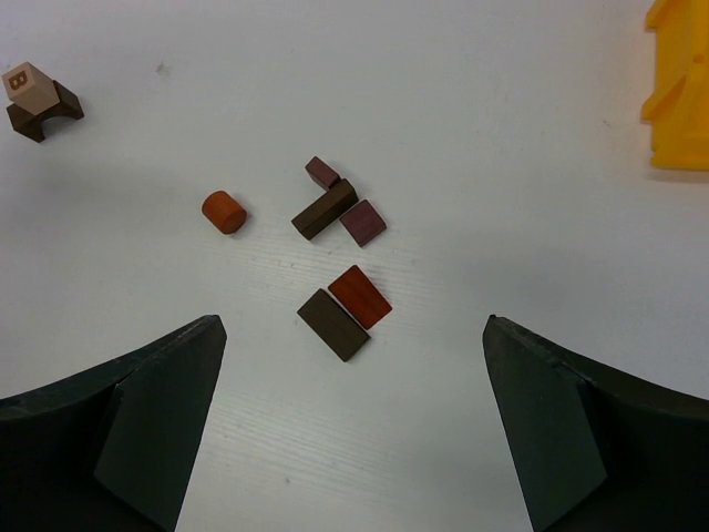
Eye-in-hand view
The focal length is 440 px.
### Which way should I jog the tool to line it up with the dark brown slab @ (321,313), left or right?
left

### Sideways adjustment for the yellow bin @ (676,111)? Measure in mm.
right: 238 millimetres

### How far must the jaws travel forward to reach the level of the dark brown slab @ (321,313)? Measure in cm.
12.8 centimetres

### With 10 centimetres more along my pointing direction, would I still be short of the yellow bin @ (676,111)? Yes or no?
yes

